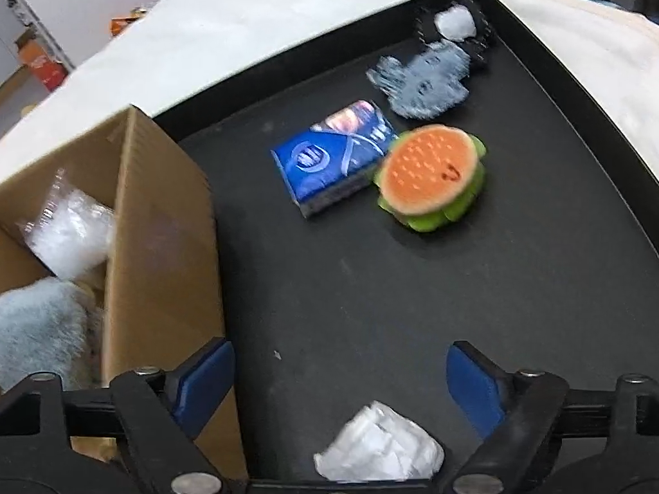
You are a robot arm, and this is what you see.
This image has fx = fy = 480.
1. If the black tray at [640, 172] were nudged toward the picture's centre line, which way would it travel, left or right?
Left.
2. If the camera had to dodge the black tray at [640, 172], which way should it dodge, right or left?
Left.
